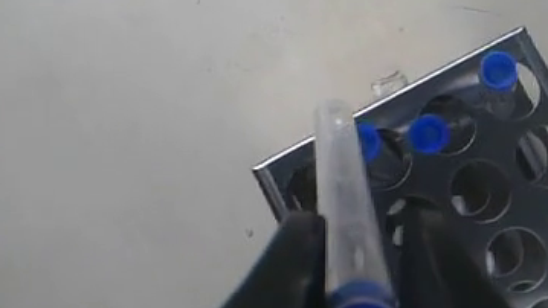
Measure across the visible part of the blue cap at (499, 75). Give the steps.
True span ~ 1.2 cm
Edges: (499, 52), (499, 90)
Span in the image = 90 - 52 = 38 px
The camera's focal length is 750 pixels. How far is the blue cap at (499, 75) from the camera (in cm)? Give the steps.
Depth = focal length * true span / span in the image = 750 * 1.2 / 38 = 23.7 cm
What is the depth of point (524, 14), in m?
0.361
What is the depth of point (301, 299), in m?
0.088
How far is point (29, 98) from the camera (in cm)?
34.7
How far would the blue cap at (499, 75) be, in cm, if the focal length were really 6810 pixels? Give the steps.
Depth = focal length * true span / span in the image = 6810 * 1.2 / 38 = 215.1 cm
